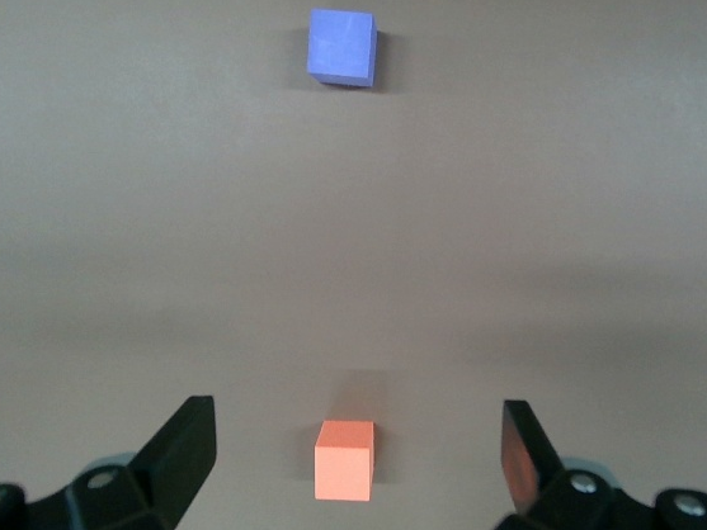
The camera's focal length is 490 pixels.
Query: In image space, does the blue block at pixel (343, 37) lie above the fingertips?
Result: yes
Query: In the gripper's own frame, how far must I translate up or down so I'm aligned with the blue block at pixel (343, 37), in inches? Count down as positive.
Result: -8.1
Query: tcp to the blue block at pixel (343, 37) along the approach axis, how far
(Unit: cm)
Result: 32.8
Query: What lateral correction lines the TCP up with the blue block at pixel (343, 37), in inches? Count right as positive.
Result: -1.4
